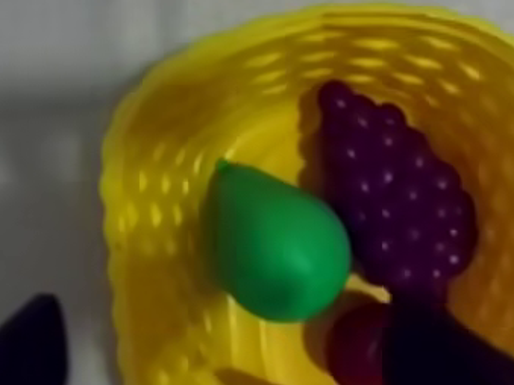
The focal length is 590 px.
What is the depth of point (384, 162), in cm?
28.9
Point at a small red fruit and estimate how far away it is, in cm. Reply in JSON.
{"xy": [358, 350], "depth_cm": 29.1}
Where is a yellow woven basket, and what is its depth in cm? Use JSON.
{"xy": [158, 146], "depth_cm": 26.6}
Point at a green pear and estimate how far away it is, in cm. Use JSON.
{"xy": [276, 244], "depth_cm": 27.2}
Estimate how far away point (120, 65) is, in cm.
36.2
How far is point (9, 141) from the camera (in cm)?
36.8
